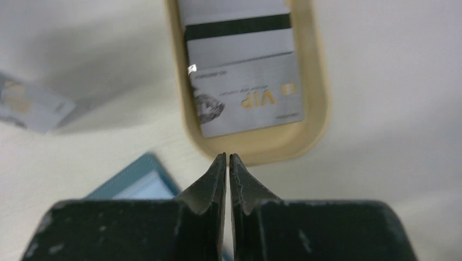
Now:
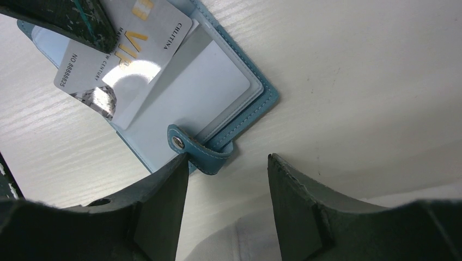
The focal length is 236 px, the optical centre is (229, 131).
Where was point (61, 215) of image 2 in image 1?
on the gripper
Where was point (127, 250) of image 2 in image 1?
on the gripper
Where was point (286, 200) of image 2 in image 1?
on the gripper
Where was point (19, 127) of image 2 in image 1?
out of view
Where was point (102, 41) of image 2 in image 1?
moved
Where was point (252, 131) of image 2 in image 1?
out of view
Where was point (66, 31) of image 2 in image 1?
moved
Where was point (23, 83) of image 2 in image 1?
out of view
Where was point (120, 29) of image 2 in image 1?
moved
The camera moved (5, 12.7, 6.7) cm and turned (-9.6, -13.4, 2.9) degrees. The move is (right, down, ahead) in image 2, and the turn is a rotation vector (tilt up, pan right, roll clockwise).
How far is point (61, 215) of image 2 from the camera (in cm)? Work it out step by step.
In image 1: it moves with the camera, so can't triangulate
Estimated depth ~ 4.2 cm
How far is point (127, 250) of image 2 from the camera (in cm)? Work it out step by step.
In image 1: it moves with the camera, so can't triangulate
Estimated depth ~ 6.3 cm
